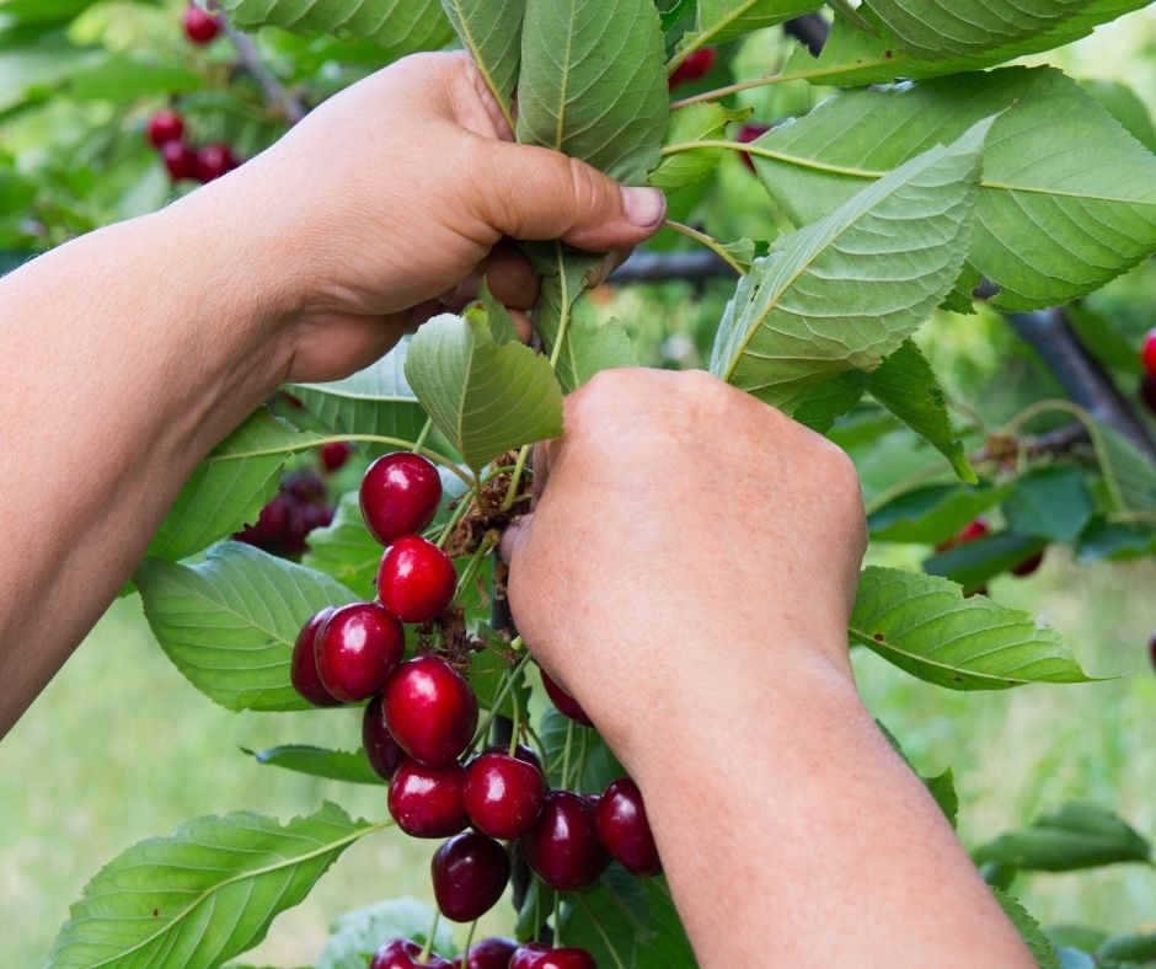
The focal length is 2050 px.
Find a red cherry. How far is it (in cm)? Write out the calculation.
Location: (431, 710)
Edges: (411, 659), (449, 761)
Apparent size = sqrt((449 - 411)^2 + (761 - 659)^2) = 109 px
Real size ≈ 2.7 cm
Depth = focal length * real size / apparent size = 2050 * 2.7 / 109 = 50.8 cm
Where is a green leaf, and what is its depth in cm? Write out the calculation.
Location: (851, 277)
Edges: (731, 383), (989, 122)
Apparent size = sqrt((989 - 731)^2 + (383 - 122)^2) = 367 px
Real size ≈ 8.7 cm
Depth = focal length * real size / apparent size = 2050 * 8.7 / 367 = 48.6 cm
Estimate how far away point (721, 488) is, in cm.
48.3
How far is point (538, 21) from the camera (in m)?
0.522
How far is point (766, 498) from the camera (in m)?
0.487
